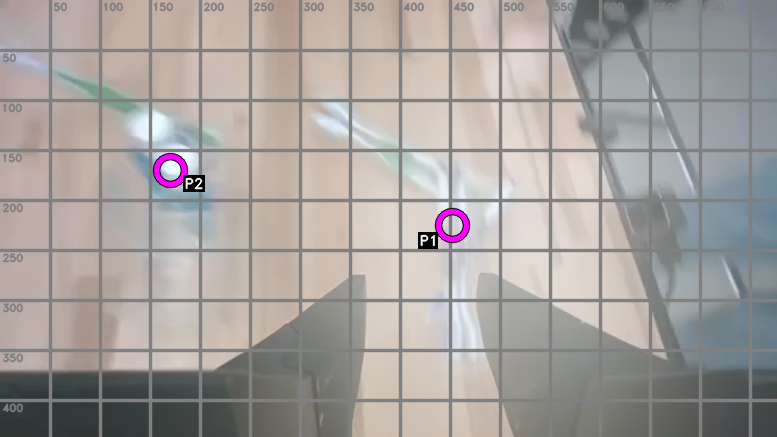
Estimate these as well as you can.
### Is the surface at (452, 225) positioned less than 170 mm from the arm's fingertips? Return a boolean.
False

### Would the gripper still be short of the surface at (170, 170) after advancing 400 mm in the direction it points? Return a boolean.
False

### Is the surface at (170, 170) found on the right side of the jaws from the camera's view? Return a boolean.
False

